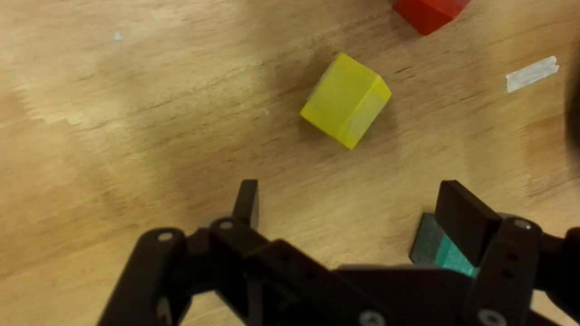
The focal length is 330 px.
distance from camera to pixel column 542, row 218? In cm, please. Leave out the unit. 27.3
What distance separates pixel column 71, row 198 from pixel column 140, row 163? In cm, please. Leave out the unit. 4.5
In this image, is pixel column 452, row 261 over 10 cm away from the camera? yep
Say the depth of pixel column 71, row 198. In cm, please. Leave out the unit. 19.9
